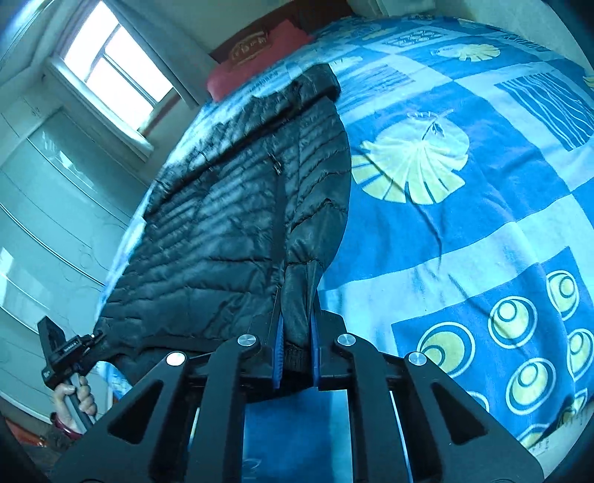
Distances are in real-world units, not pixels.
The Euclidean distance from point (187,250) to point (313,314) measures 25.7 cm.
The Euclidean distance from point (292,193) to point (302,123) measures 15.8 cm.
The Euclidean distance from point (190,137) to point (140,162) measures 159.7 cm.
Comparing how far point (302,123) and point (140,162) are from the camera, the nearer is point (302,123).
